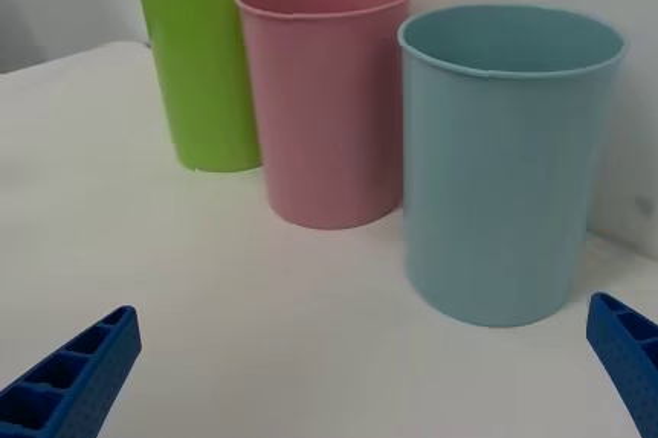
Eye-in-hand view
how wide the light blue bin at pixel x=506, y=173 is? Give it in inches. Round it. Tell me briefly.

Just about 6 inches.

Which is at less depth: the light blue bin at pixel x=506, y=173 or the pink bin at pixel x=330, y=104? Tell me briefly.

The light blue bin.

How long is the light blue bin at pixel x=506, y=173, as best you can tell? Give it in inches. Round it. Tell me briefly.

Approximately 11 inches.

